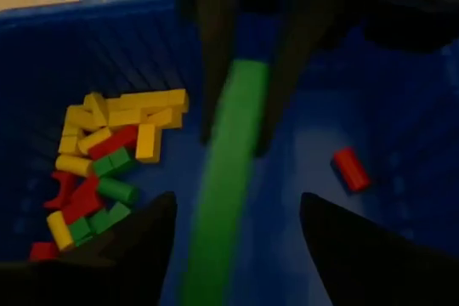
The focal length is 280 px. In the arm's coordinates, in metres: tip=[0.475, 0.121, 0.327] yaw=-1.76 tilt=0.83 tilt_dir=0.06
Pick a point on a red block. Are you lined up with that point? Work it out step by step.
Red block: at (346, 161)
Spot straight below the gripper: (242, 203)
Error right in the image ~ 0.103 m
Error up in the image ~ 0.132 m
Image right, in the arm's axes = (cos(yaw), sin(yaw)) = (cos(-1.76), sin(-1.76)) = (-0.188, -0.982)
Image up, in the arm's axes = (-sin(yaw), cos(yaw)) = (0.982, -0.188)
Move = error right * image right + error up * image up = 0.103 * (-0.188, -0.982) + 0.132 * (0.982, -0.188) = (0.110, -0.126) m
Target = tip + move = (0.475, 0.121) + (0.110, -0.126) = (0.585, -0.005) m
Distance to move = sqrt(0.110**2 + (-0.126)**2) = 0.167 m
Lined up (within 0.02 m)? 0.167 >= 0.02, so no
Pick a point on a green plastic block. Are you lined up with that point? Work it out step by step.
Green plastic block: at (116, 189)
Spot straight below the gripper: (242, 203)
Error right in the image ~ -0.248 m
Error up in the image ~ 0.110 m
Image right, in the arm's axes = (cos(yaw), sin(yaw)) = (cos(-1.76), sin(-1.76)) = (-0.188, -0.982)
Image up, in the arm's axes = (-sin(yaw), cos(yaw)) = (0.982, -0.188)
Move = error right * image right + error up * image up = -0.248 * (-0.188, -0.982) + 0.110 * (0.982, -0.188) = (0.155, 0.223) m
Target = tip + move = (0.475, 0.121) + (0.155, 0.223) = (0.630, 0.344) m
Distance to move = sqrt(0.155**2 + 0.223**2) = 0.272 m
Lined up (within 0.02 m)? 0.272 >= 0.02, so no
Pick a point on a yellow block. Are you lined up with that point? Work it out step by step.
Yellow block: at (150, 133)
Spot straight below the gripper: (242, 203)
Error right in the image ~ -0.195 m
Error up in the image ~ 0.203 m
Image right, in the arm's axes = (cos(yaw), sin(yaw)) = (cos(-1.76), sin(-1.76)) = (-0.188, -0.982)
Image up, in the arm's axes = (-sin(yaw), cos(yaw)) = (0.982, -0.188)
Move = error right * image right + error up * image up = -0.195 * (-0.188, -0.982) + 0.203 * (0.982, -0.188) = (0.236, 0.153) m
Target = tip + move = (0.475, 0.121) + (0.236, 0.153) = (0.711, 0.274) m
Distance to move = sqrt(0.236**2 + 0.153**2) = 0.281 m
Lined up (within 0.02 m)? 0.281 >= 0.02, so no
